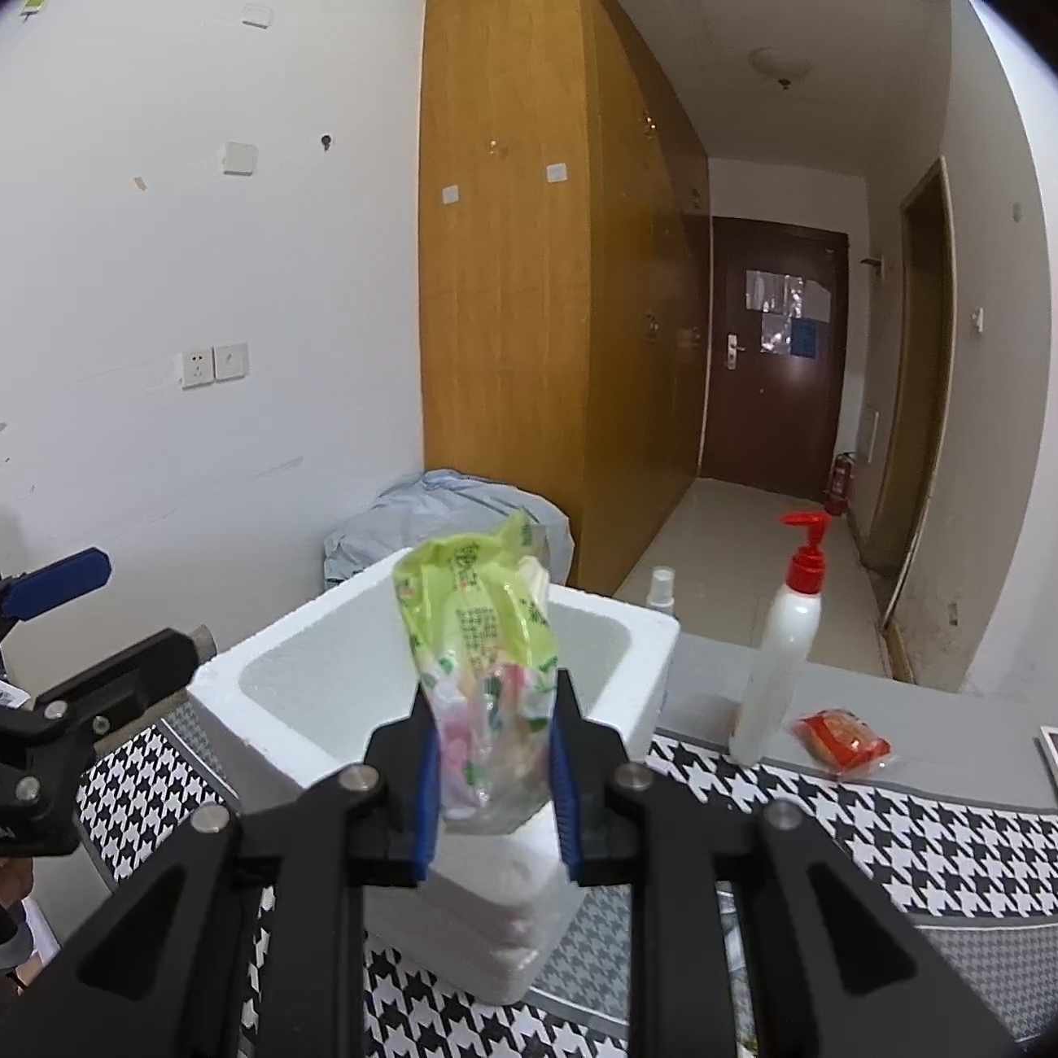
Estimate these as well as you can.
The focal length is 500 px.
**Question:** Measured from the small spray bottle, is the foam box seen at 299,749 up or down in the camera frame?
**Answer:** down

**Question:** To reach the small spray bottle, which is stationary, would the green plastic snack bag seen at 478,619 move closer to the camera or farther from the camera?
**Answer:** farther

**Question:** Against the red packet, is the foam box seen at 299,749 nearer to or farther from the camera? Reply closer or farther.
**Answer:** closer

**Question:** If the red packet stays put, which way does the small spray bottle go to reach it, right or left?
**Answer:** right

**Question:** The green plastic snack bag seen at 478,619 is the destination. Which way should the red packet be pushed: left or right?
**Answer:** left

